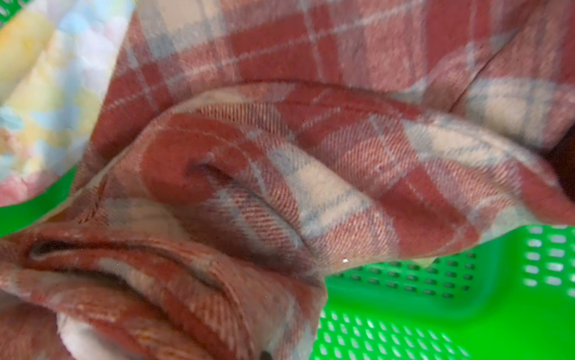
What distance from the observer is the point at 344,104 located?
0.171 meters

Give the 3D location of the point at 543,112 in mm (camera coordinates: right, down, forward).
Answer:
(129, -32, 191)

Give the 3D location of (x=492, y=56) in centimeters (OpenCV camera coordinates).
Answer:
(10.8, -6.2, 19.5)

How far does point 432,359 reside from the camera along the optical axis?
0.596ft

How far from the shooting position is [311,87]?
0.172m

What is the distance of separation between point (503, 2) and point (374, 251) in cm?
13.3

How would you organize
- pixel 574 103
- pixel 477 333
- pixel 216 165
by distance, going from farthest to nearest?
pixel 477 333, pixel 574 103, pixel 216 165

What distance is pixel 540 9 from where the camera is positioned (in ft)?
0.583

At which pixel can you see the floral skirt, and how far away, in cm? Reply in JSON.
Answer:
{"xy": [27, 98], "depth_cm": 14.8}

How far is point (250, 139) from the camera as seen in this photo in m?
0.144

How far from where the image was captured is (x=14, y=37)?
0.483ft

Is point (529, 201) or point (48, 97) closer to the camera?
point (48, 97)

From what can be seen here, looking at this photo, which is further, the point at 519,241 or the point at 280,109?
the point at 519,241

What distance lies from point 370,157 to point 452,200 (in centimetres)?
4.6

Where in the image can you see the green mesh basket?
(547, 353)

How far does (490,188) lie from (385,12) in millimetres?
95

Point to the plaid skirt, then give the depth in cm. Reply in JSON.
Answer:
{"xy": [292, 98], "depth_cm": 17.0}

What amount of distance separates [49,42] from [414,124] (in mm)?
186

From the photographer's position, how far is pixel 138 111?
0.559ft

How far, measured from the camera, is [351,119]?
17.2 cm
